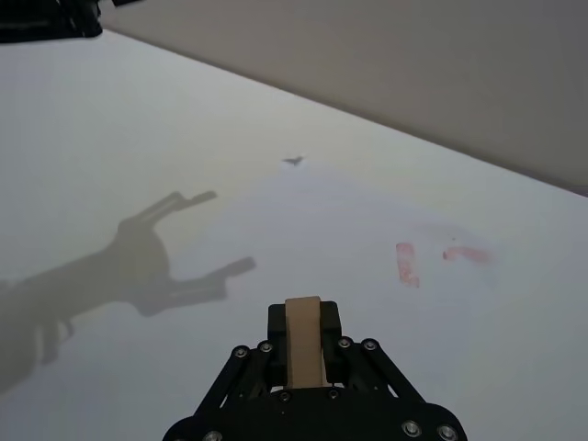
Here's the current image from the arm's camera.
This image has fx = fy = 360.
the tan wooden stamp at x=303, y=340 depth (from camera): 15.1 centimeters
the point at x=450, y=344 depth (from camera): 23.6 centimeters
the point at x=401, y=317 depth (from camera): 24.8 centimeters
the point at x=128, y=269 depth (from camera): 28.6 centimeters
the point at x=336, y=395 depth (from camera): 10.9 centimeters
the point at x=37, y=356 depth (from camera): 25.3 centimeters
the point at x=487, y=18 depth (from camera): 30.9 centimeters
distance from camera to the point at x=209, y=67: 45.7 centimeters
